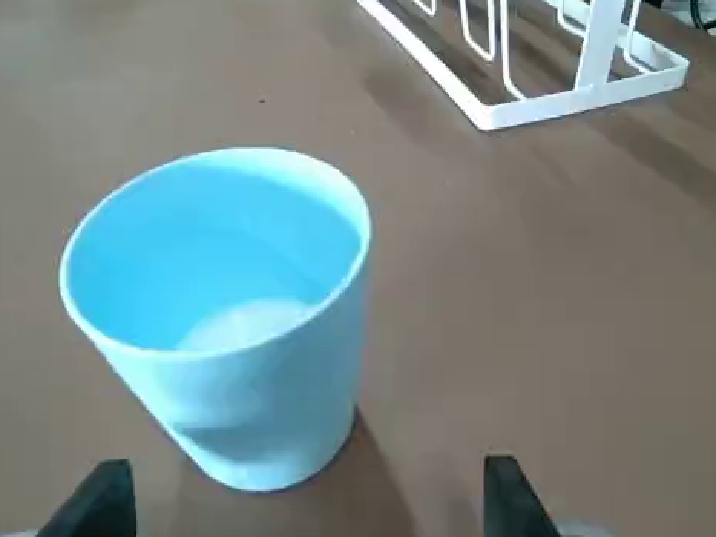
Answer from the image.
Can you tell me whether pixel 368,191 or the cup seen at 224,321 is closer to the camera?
The cup seen at 224,321.
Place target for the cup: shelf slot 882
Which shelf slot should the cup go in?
The cup should go in shelf slot 882.
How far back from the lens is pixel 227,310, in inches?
Approximately 7.9 inches.
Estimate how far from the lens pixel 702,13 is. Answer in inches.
Approximately 16.8 inches.
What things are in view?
I can see a light blue cup, part of a white rack, a brown surface, a bit of dark cable in the top right corner, and the dark tips of the gripper.
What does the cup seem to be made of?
It seems to be made of plastic.
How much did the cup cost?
I can't tell the cup's price from a photo.
